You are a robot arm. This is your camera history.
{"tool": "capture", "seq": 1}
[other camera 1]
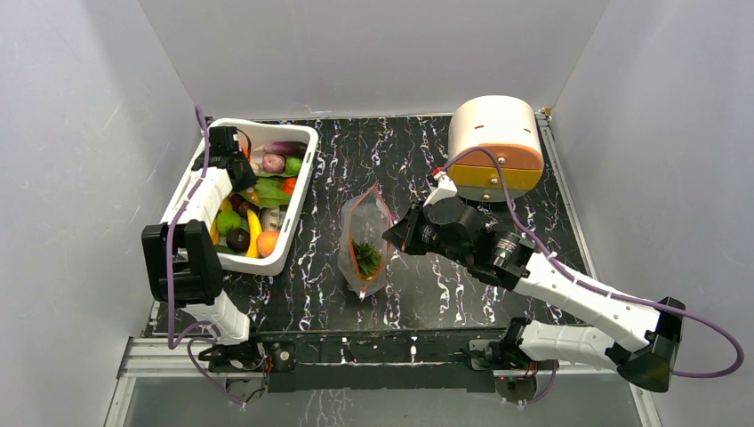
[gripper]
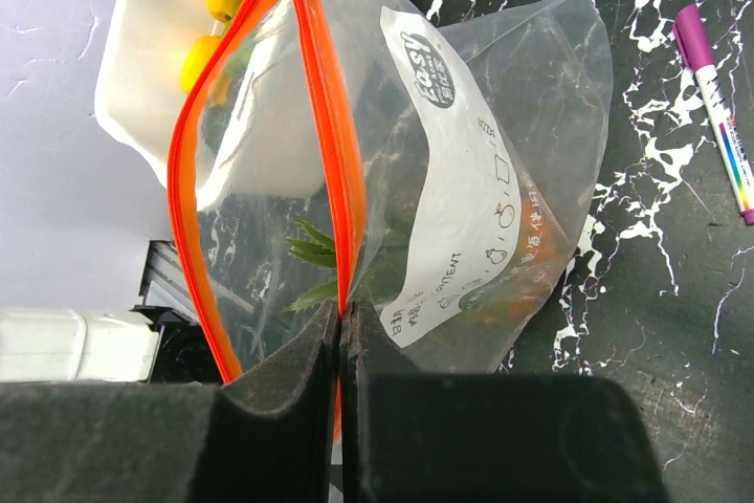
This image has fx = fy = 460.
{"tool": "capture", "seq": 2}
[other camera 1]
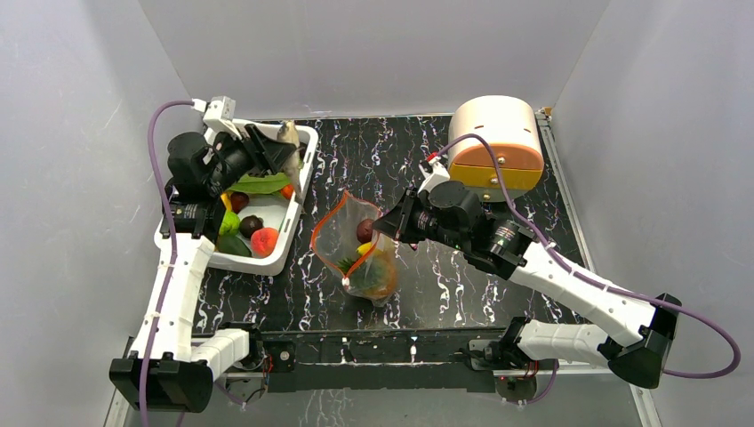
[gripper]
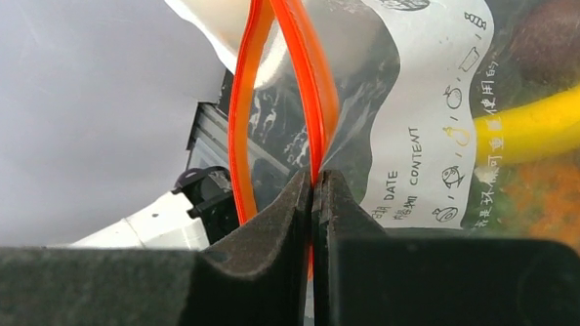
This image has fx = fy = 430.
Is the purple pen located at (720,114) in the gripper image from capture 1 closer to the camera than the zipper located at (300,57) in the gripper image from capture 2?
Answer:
no
